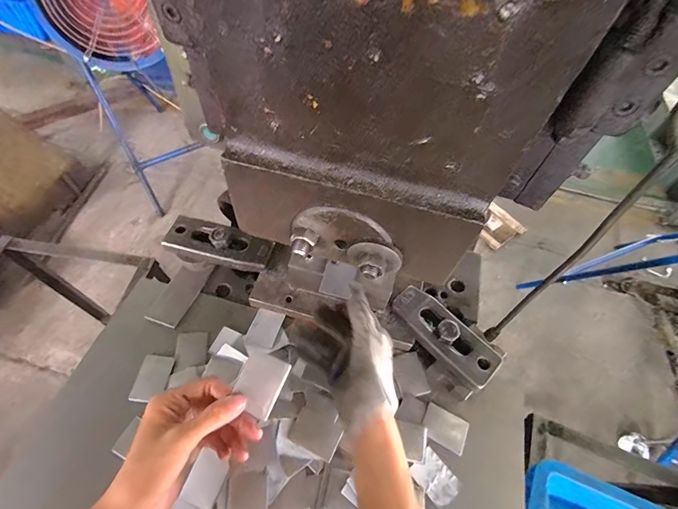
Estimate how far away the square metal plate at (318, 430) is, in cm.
36.7
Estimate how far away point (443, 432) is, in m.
0.383
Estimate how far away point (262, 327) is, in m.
0.427
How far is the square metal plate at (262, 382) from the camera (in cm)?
29.6
